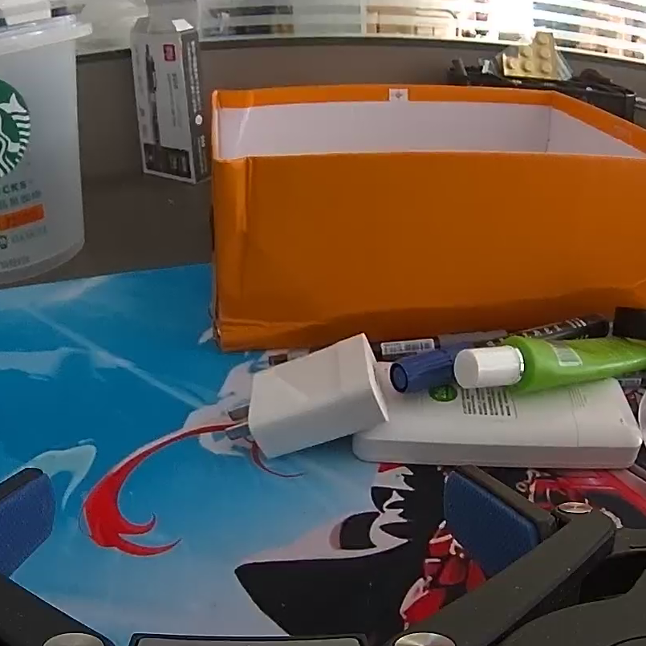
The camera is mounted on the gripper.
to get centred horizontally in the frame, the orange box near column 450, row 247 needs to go left.
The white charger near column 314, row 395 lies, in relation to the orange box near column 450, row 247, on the left side of it in the image.
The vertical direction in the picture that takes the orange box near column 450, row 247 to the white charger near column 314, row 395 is down.
